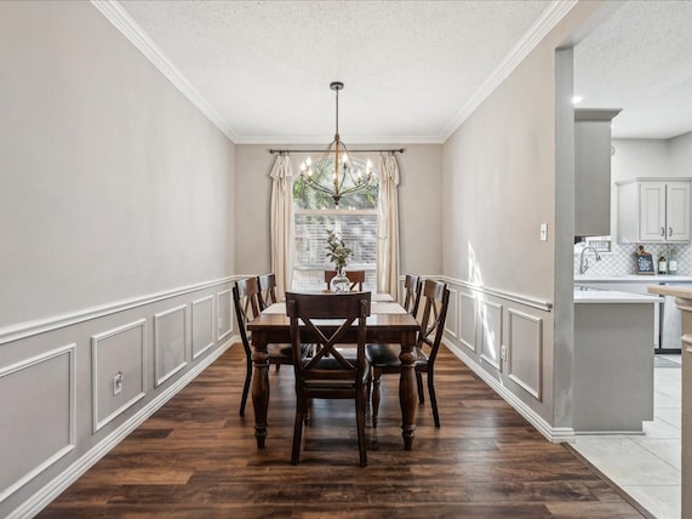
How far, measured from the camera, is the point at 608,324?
2701 millimetres

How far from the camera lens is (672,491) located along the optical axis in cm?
208

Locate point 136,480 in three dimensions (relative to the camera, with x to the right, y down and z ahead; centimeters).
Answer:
(-108, 114, 212)

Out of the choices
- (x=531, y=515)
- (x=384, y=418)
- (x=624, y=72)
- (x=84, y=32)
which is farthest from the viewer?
(x=624, y=72)

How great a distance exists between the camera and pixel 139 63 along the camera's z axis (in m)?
2.86

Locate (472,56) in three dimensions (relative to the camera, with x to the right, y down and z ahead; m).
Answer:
(0.97, -1.56, 3.20)

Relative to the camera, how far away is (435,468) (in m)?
2.25

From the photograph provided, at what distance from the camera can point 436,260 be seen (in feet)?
18.1

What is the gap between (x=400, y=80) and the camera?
3635 millimetres

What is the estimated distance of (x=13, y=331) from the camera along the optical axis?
171 cm

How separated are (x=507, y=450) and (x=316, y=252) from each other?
11.9ft

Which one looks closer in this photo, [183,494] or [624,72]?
[183,494]

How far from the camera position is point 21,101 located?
1.77 meters

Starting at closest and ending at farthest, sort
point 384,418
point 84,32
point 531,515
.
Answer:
point 531,515
point 84,32
point 384,418

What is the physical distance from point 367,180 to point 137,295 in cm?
209

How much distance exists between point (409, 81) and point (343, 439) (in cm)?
295

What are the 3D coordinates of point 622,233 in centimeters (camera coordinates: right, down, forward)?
(360, -34, 546)

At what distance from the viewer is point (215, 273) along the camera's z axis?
4.58 metres

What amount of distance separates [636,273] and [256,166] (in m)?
5.18

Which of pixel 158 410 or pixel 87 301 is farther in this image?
pixel 158 410

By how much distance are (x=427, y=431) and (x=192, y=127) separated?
3.30 m

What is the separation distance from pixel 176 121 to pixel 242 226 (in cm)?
208
